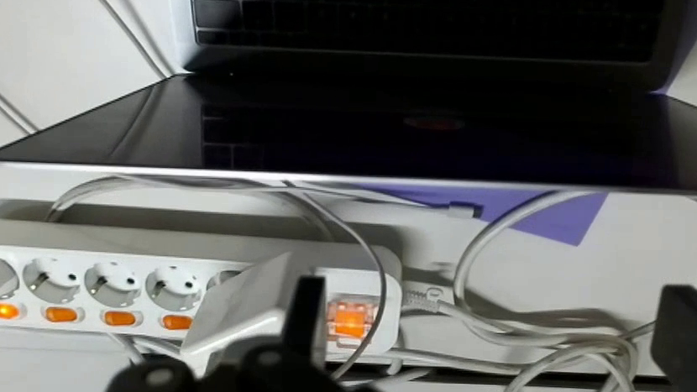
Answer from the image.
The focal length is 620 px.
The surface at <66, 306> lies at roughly 44.9 centimetres from the camera.
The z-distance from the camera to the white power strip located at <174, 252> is 43.2 centimetres.
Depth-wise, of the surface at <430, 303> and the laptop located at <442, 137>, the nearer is the laptop located at <442, 137>.
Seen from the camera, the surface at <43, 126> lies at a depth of 43.0 centimetres.
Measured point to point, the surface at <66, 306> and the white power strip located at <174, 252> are 9.2 centimetres apart.
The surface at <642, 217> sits 43.3 centimetres from the camera.
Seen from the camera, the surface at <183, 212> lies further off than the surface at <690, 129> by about 17.9 centimetres.
